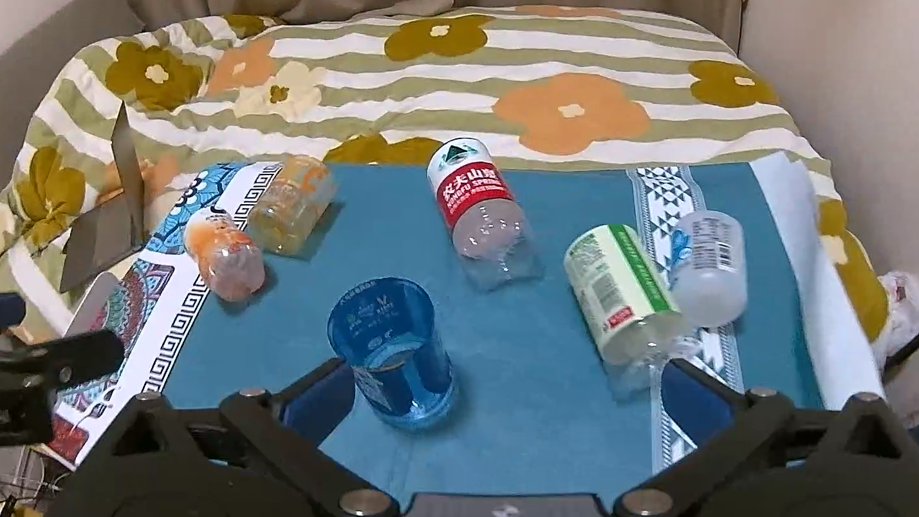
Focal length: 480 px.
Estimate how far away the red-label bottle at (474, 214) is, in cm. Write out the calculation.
True size ~ 5.7 cm
Edge pixels: (446, 225), (514, 199)
Size in the image = sqrt((514 - 446)**2 + (225 - 199)**2) = 73 px
Distance from the camera = focal length * true size / size in the image = 480 * 5.7 / 73 = 37.5 cm
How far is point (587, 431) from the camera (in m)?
0.300
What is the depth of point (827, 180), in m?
0.649
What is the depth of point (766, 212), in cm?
42.8
